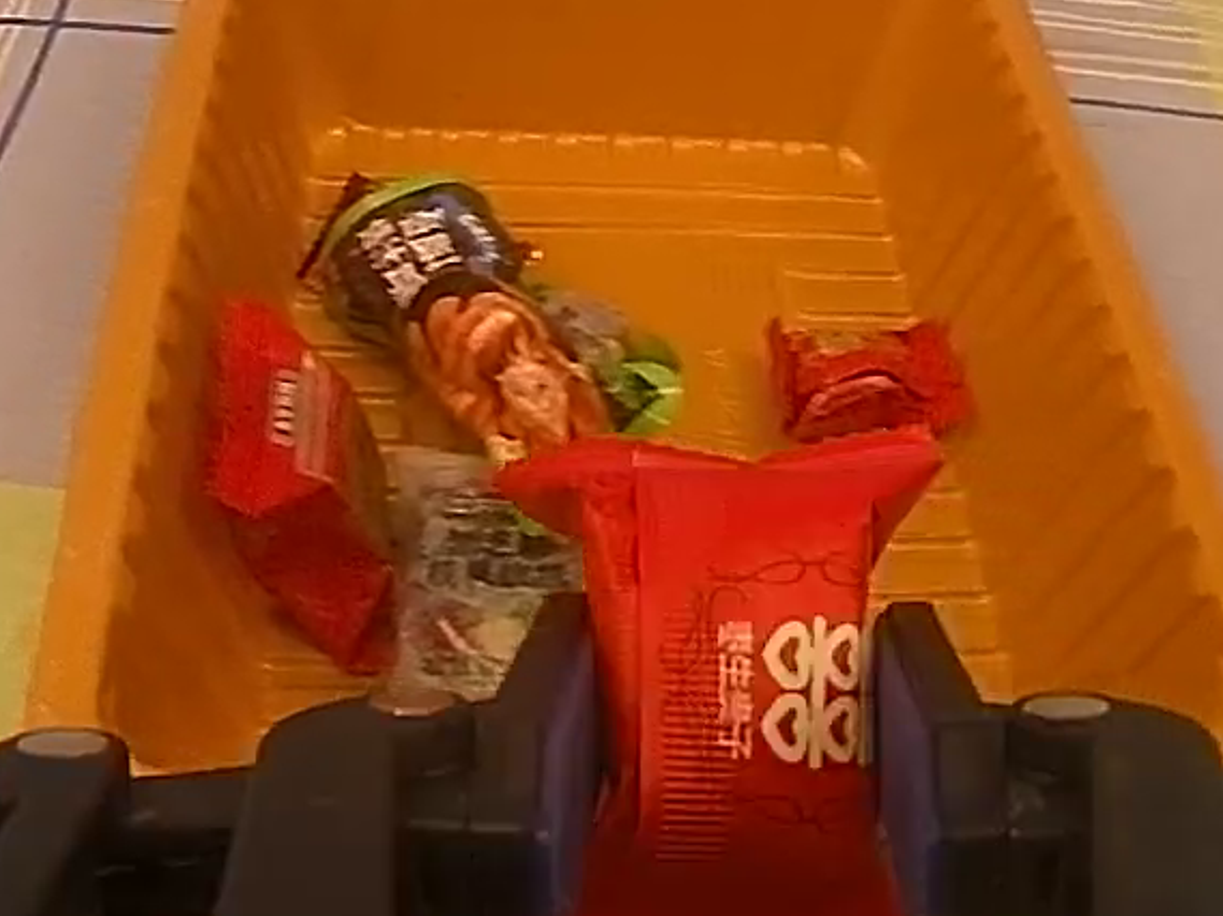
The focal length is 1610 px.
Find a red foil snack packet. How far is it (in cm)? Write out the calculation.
Position in the image: (843, 383)
Edge pixels: (774, 381), (963, 381)
Size in pixels = 963 − 774 = 189 px
True size ≈ 4.6 cm
Depth = focal length × true size ÷ size in pixels = 1610 × 4.6 ÷ 189 = 39.2 cm
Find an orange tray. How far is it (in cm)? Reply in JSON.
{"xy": [723, 112], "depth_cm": 45.2}
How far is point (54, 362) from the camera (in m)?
0.362
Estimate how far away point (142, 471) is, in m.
0.268
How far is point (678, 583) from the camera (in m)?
0.145
